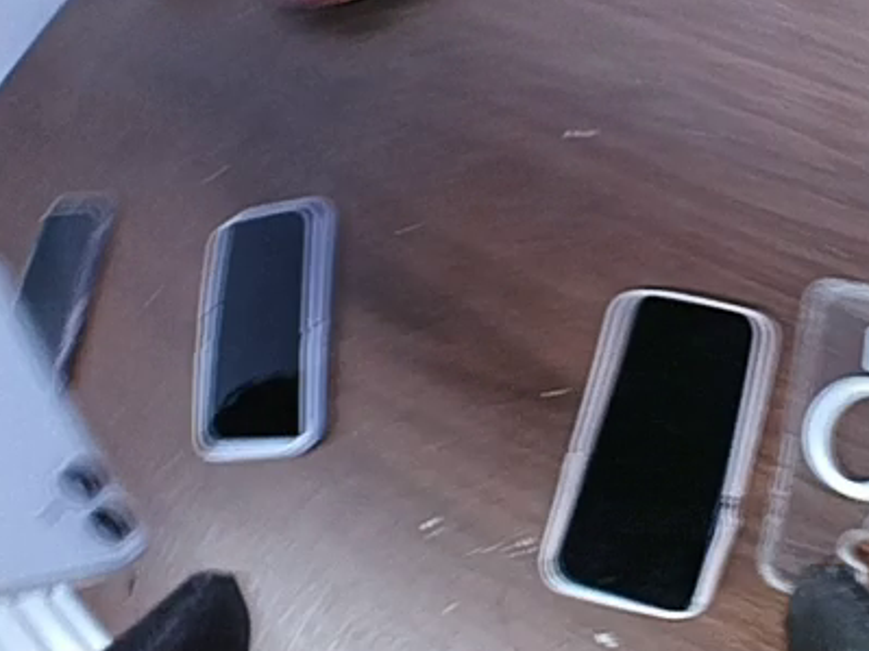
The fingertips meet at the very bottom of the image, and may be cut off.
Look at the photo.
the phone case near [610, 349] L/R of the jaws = right
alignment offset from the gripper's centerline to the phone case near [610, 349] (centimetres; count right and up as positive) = [4.8, -11.2]
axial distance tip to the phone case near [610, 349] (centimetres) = 24.1
